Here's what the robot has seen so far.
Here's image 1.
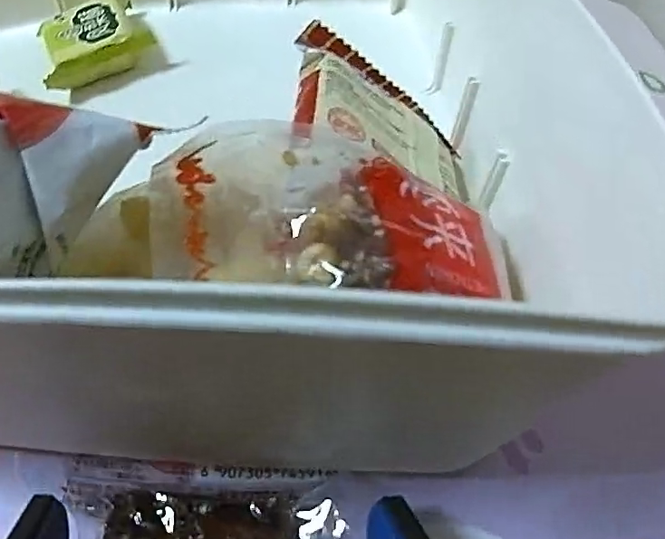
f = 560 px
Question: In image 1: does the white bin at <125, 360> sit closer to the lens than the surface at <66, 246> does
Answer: yes

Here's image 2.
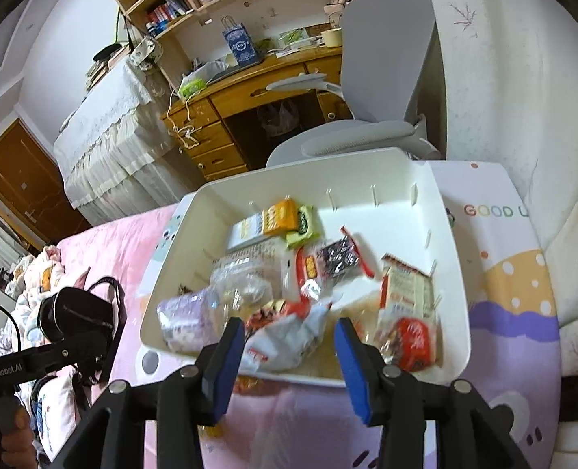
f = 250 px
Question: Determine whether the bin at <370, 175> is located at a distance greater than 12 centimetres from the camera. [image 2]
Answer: yes

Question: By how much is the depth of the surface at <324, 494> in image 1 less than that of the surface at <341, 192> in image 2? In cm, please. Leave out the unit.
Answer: 19.5

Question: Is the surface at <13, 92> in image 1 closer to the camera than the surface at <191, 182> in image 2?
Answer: yes

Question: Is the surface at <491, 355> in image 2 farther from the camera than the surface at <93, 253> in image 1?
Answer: yes

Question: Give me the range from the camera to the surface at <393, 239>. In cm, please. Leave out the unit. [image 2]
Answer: 28.9

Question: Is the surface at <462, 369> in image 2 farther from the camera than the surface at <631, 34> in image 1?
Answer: no

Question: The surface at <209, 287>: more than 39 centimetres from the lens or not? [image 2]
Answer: no

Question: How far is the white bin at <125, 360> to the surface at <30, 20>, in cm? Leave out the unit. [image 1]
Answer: 27.4

